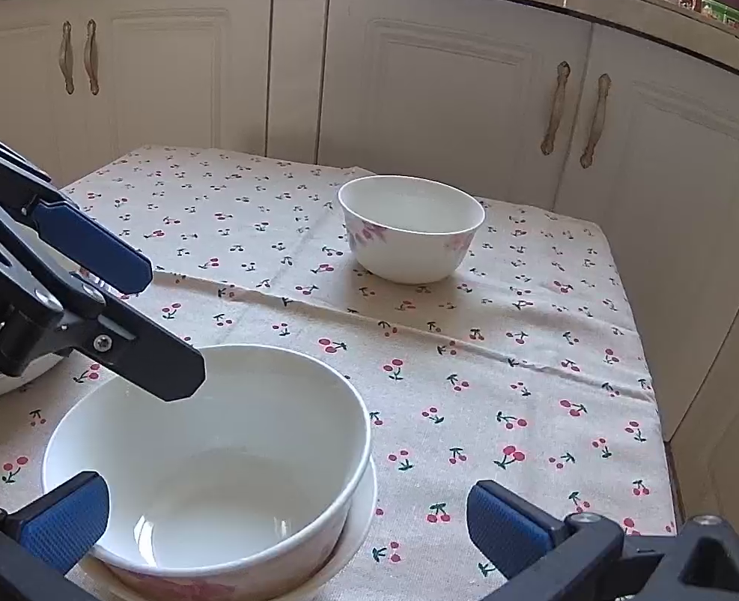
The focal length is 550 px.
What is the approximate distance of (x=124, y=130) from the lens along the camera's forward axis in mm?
906

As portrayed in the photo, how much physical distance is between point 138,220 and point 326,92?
44.8cm

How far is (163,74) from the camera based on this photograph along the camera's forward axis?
840 mm

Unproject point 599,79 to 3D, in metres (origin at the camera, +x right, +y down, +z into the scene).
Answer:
(0.333, -0.315, 0.703)

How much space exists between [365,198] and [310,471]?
0.31 metres

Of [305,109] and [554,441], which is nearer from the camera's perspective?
[554,441]

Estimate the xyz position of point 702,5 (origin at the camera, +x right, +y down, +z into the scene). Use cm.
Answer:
(69.4, -60.3, 86.7)

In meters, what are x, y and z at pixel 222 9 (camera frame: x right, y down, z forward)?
(-0.211, -0.460, 0.766)

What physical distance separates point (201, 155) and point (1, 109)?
0.67 m

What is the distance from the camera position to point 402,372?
1.059 ft

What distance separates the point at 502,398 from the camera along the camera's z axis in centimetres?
31.1

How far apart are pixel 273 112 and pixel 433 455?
0.71 m

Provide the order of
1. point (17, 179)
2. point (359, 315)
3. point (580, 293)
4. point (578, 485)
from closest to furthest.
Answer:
point (17, 179) → point (578, 485) → point (359, 315) → point (580, 293)

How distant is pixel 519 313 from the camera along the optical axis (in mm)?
387

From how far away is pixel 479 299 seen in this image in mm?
405

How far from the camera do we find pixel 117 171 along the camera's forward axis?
569mm

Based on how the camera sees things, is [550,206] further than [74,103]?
No

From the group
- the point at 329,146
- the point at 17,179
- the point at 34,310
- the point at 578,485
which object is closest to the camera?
the point at 34,310

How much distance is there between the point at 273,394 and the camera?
18.8 centimetres

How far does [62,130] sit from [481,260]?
2.867 feet

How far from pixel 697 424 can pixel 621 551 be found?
0.98 meters

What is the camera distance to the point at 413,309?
0.38 meters
